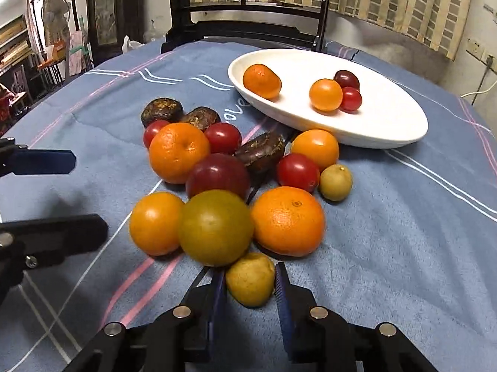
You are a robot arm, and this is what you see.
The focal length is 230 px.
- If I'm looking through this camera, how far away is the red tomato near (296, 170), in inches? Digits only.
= 5.9
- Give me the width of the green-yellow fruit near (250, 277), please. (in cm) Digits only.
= 2.7
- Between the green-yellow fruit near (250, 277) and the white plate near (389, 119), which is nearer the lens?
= green-yellow fruit
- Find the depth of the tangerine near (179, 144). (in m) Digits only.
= 0.146
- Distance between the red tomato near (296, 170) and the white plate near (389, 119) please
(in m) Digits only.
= 0.194
